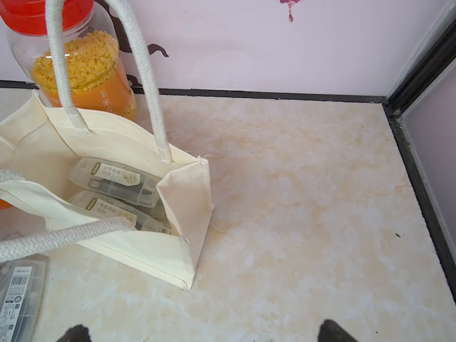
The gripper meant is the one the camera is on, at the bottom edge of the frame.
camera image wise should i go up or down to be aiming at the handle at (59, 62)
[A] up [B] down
A

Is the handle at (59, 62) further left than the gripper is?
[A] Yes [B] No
A

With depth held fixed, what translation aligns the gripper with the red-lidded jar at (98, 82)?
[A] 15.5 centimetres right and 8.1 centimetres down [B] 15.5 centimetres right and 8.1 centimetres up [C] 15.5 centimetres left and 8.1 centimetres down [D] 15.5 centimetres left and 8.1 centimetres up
D

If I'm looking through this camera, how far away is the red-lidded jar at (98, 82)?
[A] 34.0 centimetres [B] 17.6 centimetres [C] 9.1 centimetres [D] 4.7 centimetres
A

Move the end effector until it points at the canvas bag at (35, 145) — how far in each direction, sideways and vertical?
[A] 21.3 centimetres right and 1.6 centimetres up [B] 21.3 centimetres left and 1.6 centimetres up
B

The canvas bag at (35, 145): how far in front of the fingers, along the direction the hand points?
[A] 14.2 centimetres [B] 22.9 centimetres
B

